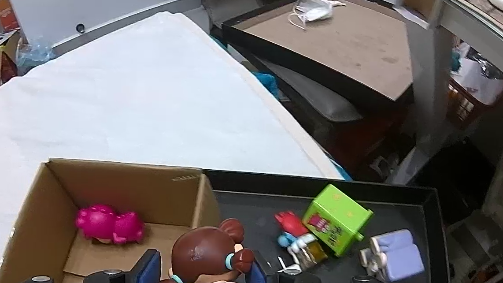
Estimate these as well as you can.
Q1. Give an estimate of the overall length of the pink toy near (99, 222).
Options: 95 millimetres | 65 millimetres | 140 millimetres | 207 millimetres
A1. 65 millimetres

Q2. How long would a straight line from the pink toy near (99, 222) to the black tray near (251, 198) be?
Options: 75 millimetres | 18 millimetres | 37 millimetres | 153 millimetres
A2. 153 millimetres

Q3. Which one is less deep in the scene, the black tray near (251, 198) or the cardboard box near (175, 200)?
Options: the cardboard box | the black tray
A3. the cardboard box

